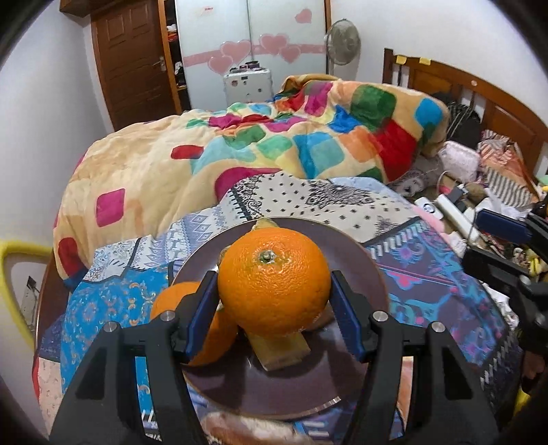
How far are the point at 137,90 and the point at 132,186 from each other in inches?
87.50

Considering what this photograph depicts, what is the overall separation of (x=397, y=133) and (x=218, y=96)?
65.14 inches

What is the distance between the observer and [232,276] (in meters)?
0.098

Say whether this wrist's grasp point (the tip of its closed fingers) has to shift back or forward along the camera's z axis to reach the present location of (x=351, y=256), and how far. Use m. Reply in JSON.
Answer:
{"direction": "forward", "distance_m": 0.059}

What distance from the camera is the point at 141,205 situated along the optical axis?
1.202 ft

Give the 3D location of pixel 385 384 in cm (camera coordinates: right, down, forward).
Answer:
(3.2, 4.8, 4.1)

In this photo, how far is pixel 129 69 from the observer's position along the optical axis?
1.423 m

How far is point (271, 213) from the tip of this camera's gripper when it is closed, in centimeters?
19.2

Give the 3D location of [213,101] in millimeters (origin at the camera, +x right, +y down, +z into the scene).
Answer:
(-551, -1069, 1606)

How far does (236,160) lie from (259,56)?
1715 mm

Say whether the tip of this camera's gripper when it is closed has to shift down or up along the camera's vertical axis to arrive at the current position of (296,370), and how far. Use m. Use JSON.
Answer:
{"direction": "down", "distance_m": 0.077}

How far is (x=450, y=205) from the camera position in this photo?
0.456m

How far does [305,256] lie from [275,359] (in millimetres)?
74

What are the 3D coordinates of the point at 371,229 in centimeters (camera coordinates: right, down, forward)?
(11.3, 1.0, 22.8)

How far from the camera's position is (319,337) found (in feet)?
0.485

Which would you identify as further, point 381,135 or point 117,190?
point 381,135

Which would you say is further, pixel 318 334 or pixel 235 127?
pixel 235 127

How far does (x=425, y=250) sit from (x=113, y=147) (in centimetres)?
76.1

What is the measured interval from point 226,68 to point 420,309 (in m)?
1.999

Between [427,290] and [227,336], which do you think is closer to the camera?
[227,336]

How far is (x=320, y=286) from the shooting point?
0.097 m

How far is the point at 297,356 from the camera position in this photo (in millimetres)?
124

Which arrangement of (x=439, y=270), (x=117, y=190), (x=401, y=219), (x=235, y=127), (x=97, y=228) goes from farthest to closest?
(x=235, y=127) → (x=117, y=190) → (x=97, y=228) → (x=401, y=219) → (x=439, y=270)

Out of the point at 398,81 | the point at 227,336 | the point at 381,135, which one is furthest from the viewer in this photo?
the point at 398,81

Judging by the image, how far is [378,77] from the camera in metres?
1.225

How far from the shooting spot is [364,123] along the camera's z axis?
554 mm

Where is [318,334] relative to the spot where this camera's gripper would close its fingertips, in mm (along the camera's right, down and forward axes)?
(35, 57, 19)
